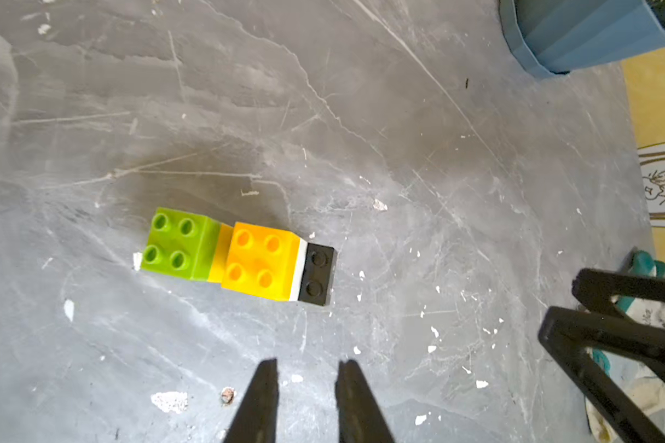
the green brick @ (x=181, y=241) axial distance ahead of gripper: 9.3 cm.
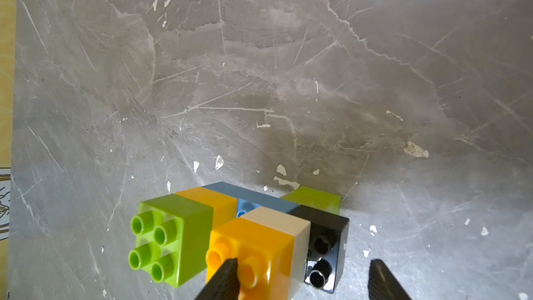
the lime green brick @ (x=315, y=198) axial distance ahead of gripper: 6.5 cm.
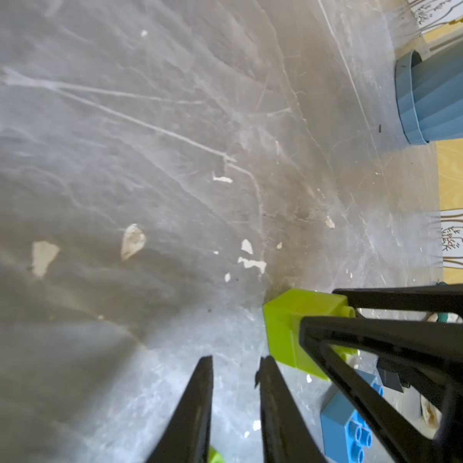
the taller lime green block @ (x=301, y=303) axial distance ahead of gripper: 5.3 cm.
